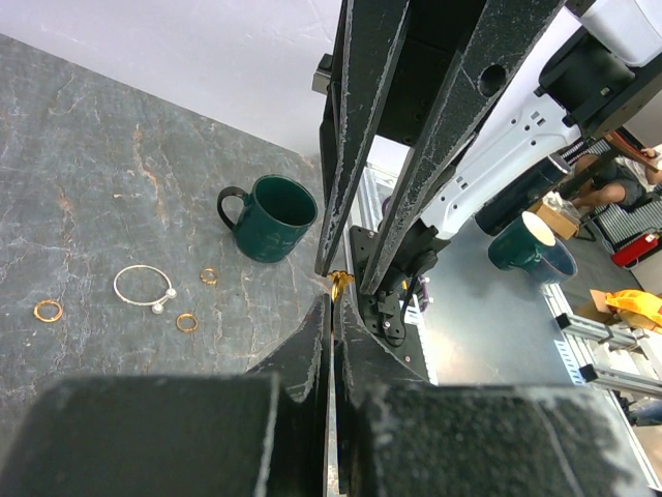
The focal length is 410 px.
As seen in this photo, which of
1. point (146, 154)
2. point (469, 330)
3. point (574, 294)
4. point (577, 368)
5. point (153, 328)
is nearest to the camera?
point (153, 328)

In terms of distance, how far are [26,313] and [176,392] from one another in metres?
0.432

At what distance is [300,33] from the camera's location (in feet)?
2.085

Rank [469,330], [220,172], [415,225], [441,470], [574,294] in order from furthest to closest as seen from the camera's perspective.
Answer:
1. [574,294]
2. [469,330]
3. [220,172]
4. [415,225]
5. [441,470]

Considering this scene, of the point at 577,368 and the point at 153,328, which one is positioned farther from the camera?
the point at 577,368

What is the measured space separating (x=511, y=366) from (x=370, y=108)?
65.9cm

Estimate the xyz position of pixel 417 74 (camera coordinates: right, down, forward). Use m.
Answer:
(0.032, -0.069, 0.159)

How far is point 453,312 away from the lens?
0.686m

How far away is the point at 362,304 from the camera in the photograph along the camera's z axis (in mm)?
578

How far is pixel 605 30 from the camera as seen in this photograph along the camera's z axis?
0.342 meters

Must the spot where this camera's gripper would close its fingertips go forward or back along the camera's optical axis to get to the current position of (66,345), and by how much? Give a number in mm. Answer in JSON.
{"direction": "forward", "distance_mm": 218}

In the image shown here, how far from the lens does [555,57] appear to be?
1.383 feet

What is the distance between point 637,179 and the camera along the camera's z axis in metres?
3.200

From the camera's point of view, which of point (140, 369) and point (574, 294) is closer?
point (140, 369)

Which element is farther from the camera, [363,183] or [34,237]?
[363,183]

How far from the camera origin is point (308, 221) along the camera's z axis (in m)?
0.530

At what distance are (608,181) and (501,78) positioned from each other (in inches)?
147.72

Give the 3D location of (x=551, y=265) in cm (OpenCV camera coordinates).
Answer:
(45.4, 3.3, 85.2)

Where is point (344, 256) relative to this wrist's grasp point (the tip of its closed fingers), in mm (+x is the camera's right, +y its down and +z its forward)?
(14, -8, 495)

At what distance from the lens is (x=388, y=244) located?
14.3 centimetres

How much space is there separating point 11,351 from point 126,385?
41.2cm

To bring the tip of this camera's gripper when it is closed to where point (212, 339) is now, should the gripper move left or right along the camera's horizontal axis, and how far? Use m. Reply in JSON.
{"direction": "left", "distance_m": 0.135}

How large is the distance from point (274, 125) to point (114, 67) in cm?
26.9

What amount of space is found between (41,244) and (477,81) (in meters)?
0.451

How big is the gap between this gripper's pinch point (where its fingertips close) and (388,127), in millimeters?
85

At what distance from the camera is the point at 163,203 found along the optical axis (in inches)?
20.54

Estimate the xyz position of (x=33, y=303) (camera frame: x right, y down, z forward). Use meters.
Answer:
(-0.283, 0.050, 0.374)
